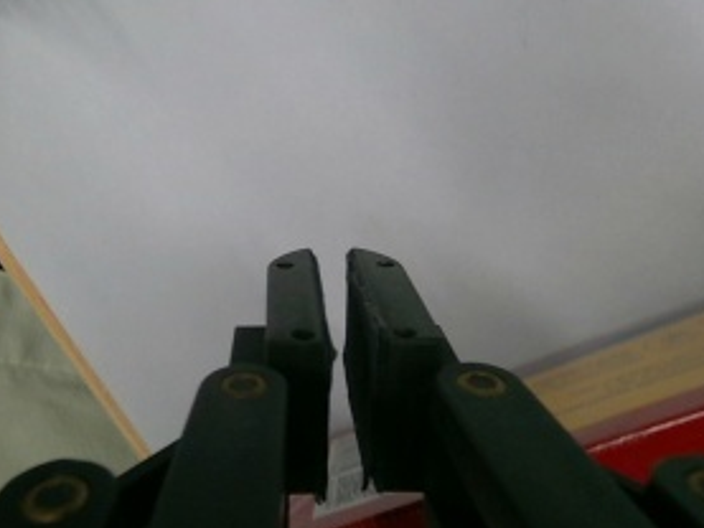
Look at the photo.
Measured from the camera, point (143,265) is 148mm away.
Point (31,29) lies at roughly 142mm from the camera.
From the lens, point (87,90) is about 143mm away.
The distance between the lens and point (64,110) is 144mm.
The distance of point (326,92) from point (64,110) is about 73mm.
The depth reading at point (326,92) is 142mm.
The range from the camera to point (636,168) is 141mm.
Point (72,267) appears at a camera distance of 148mm.
